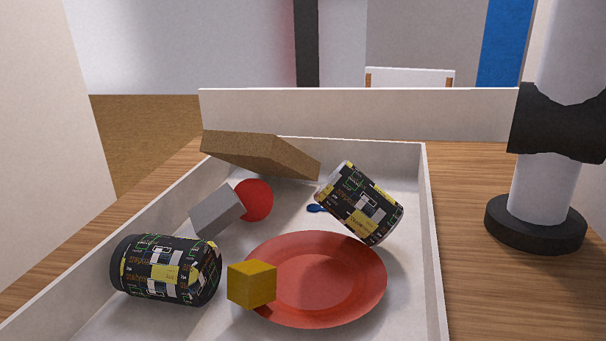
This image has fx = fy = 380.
distance the box seen at (x=260, y=153) to point (x=481, y=66) = 245.9 centimeters.
nearer the camera, the plate seen at (x=321, y=278) or the jar seen at (x=167, y=268) = The jar.
camera range to point (x=315, y=334) = 41.3 centimeters.
the cube seen at (x=251, y=284)–the plate seen at (x=321, y=278) distance = 11.7 centimeters.
Euclidean the jar seen at (x=167, y=268)–point (x=365, y=135) = 73.9 centimeters.
estimated 3D distance, point (x=324, y=162) to point (x=524, y=230) = 39.2 centimeters.
